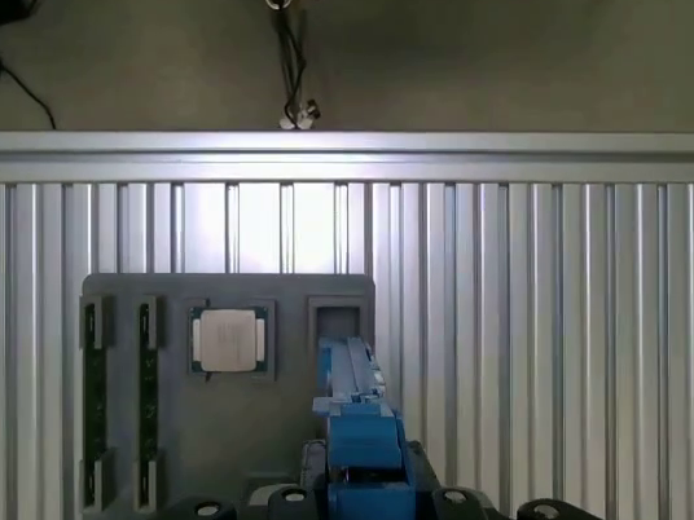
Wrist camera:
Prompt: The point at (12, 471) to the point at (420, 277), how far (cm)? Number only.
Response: 32.3

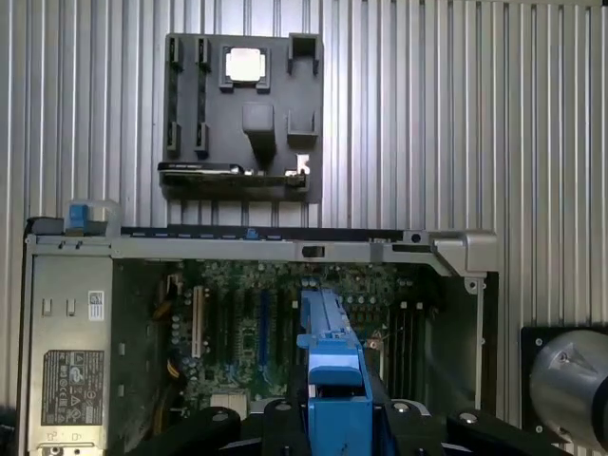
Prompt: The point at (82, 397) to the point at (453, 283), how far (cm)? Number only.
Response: 37.1

